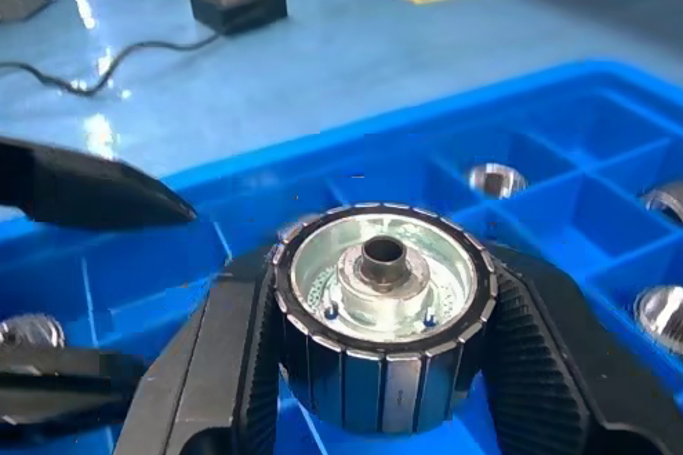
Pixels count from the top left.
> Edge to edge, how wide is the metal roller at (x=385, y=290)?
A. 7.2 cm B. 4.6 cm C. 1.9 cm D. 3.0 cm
D
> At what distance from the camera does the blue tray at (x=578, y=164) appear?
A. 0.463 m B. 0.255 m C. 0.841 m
B
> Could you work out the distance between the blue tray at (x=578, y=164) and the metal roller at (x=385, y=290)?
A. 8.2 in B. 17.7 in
A
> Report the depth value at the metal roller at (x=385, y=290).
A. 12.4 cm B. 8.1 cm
B
